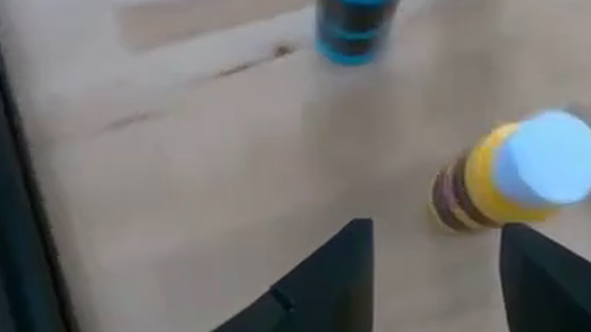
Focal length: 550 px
> Depth check: is the yellow-orange bottle seen at 517,175 in front of point 471,236 from the camera's point of view?
yep
> Is point 41,300 more remote from the camera than point 231,61?
nope
> need distance point 475,60 to the yellow-orange bottle seen at 517,175
Reply in plain English.
Approximately 124mm.
> Check: point 475,60 nearer than 400mm to camera?
yep
> If I'm looking through this camera, how far away is point 532,49? Reply in plain English.
Depth: 257mm.
> Quick one: depth of point 363,43? Reply in plain English.
Close to 231mm.
